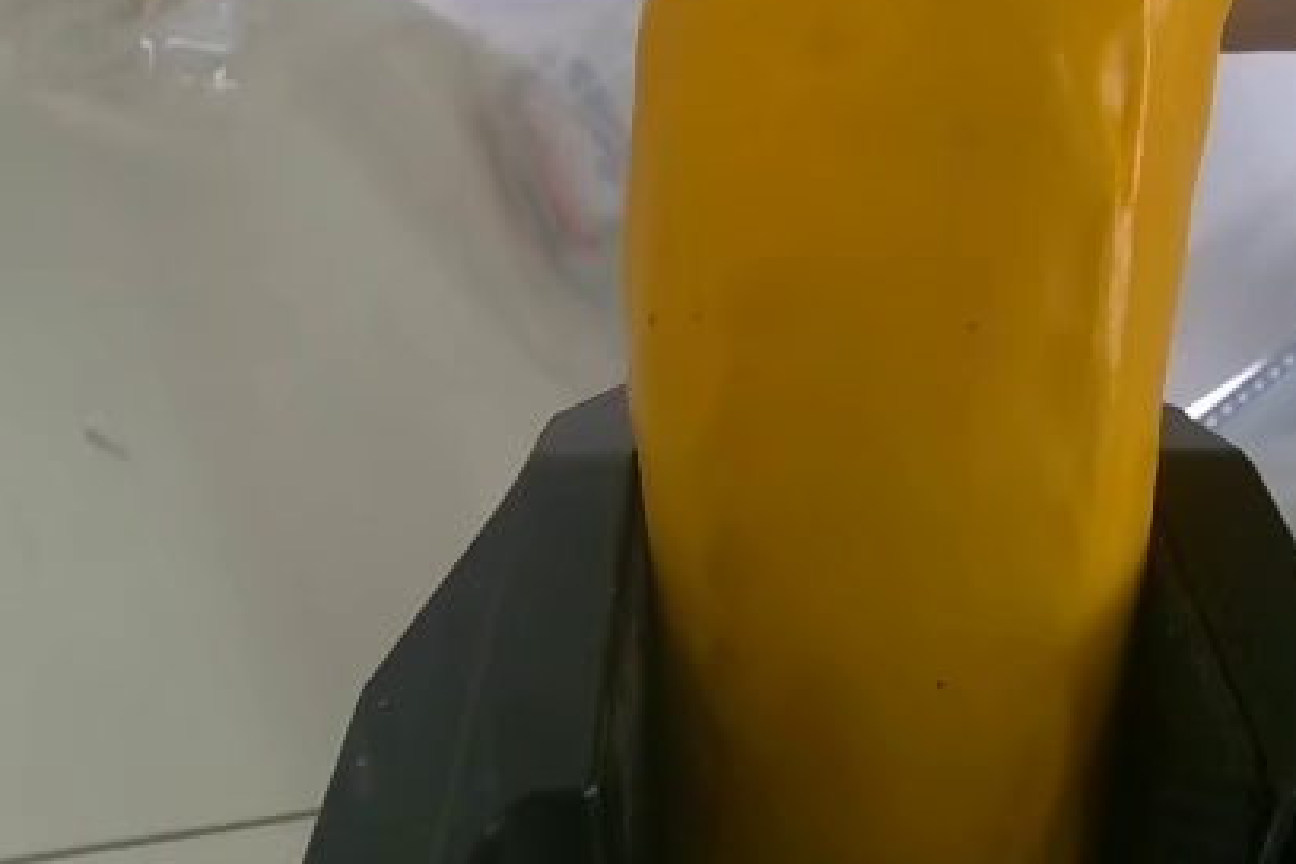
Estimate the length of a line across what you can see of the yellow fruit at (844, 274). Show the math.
Physical span ≈ 2.8 cm
Edges: (630, 235), (1168, 334)
Span in pixels = √((1168 - 630)² + (334 - 235)²) = 547 px
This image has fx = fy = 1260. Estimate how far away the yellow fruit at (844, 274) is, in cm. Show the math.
Depth = focal length · physical span / span in pixels = 1260 · 2.8 / 547 = 6.4 cm
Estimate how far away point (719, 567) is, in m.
0.066
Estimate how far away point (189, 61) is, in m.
0.421
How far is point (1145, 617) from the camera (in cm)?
6.7
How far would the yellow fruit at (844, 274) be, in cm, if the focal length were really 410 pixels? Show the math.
Depth = focal length · physical span / span in pixels = 410 · 2.8 / 547 = 2.1 cm
